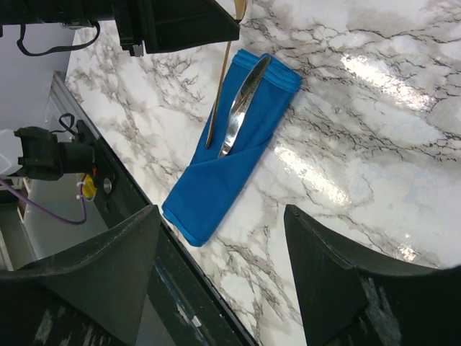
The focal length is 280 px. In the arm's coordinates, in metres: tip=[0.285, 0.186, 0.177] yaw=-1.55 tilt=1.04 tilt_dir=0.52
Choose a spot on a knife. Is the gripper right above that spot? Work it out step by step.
Knife: pixel (243, 97)
Going straight down, the gripper lands at: (332, 191)
Error right in the picture ≈ -0.094 m
Error up in the picture ≈ 0.104 m
Picture right, in the arm's axes = (cos(yaw), sin(yaw)) = (cos(-1.55), sin(-1.55)) = (0.021, -1.000)
Picture up, in the arm's axes = (-sin(yaw), cos(yaw)) = (1.000, 0.021)
Move = error right × picture right + error up × picture up = -0.094 × (0.021, -1.000) + 0.104 × (1.000, 0.021) = (0.102, 0.096) m
New position = tip + move = (0.285, 0.186) + (0.102, 0.096) = (0.387, 0.282) m
Length of the move = √(0.102² + 0.096²) = 0.140 m
Lined up (within 0.02 m)? 0.140 ≥ 0.02, so no
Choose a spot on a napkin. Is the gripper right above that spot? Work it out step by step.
Napkin: pixel (210, 184)
Going straight down, the gripper lands at: (332, 191)
Error right in the picture ≈ -0.145 m
Error up in the picture ≈ 0.005 m
Picture right, in the arm's axes = (cos(yaw), sin(yaw)) = (cos(-1.55), sin(-1.55)) = (0.021, -1.000)
Picture up, in the arm's axes = (-sin(yaw), cos(yaw)) = (1.000, 0.021)
Move = error right × picture right + error up × picture up = -0.145 × (0.021, -1.000) + 0.005 × (1.000, 0.021) = (0.002, 0.145) m
New position = tip + move = (0.285, 0.186) + (0.002, 0.145) = (0.287, 0.331) m
Length of the move = √(0.002² + 0.145²) = 0.145 m
Lined up (within 0.02 m)? 0.145 ≥ 0.02, so no
